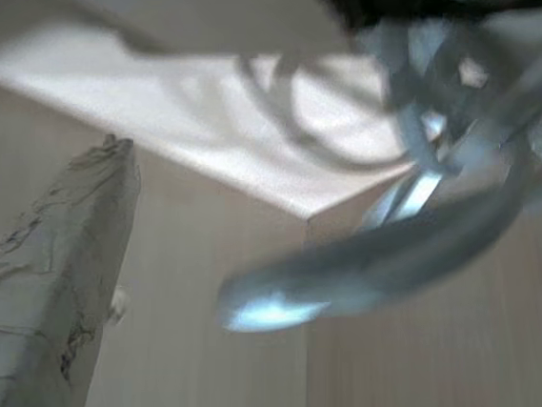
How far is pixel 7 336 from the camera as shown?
0.073 m

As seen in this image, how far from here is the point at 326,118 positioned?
17.7 centimetres

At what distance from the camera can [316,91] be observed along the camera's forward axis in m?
0.167

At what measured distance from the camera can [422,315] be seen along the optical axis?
0.189 m

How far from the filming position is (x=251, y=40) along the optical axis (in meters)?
0.151
